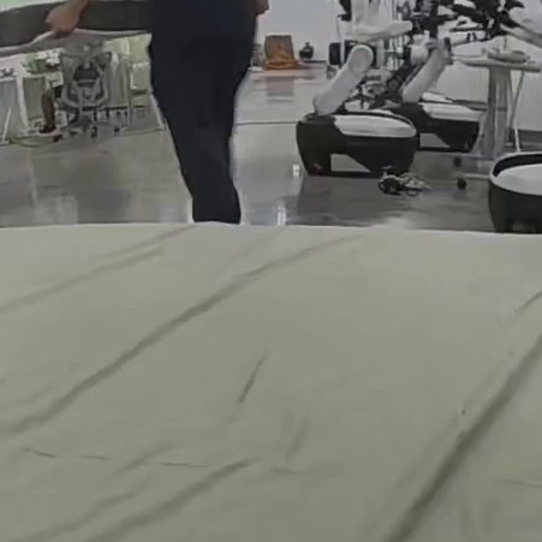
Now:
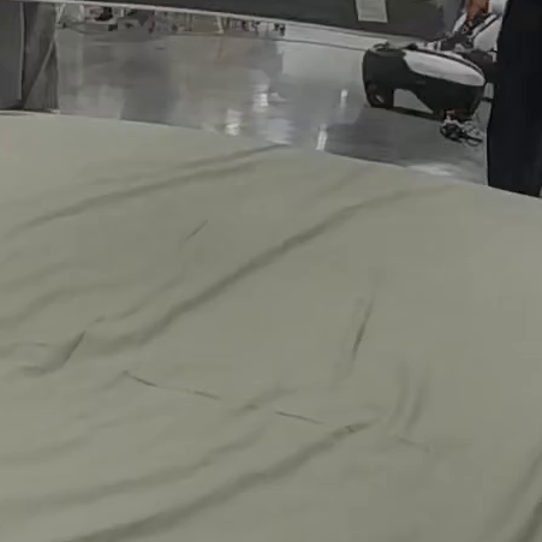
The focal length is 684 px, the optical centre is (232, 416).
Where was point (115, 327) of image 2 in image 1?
[22, 410]
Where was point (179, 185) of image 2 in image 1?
[93, 277]
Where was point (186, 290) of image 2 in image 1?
[89, 369]
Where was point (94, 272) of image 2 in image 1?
[7, 365]
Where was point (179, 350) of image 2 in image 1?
[77, 422]
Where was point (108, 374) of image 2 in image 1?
[12, 451]
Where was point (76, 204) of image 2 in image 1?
out of view
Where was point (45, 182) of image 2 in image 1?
out of view
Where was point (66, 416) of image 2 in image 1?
out of view
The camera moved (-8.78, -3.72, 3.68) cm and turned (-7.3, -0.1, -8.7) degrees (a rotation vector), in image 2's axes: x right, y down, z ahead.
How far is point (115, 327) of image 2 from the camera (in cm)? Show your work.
Match in image 1: (22, 410)
Lens distortion: too large to triangulate
Depth ≈ 58.1 cm
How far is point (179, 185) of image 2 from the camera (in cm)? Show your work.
Match in image 1: (93, 277)
Lens distortion: too large to triangulate
Depth ≈ 90.6 cm
